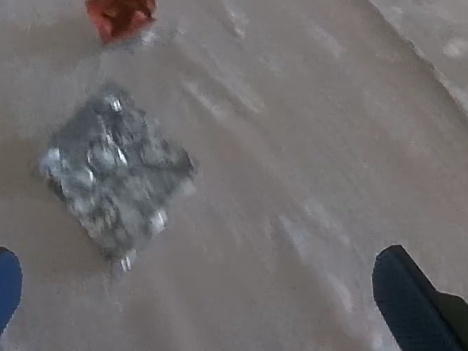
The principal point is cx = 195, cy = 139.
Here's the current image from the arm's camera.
> xyz of the red scrap relative to the camera, in inches, axes x right, y down, z forward.
(-1.9, -3.1, 10.5)
> With axes x right, y down, z forward, give the vector in inches that goes from the camera to the silver foil packet.
(-1.7, 1.0, 9.4)
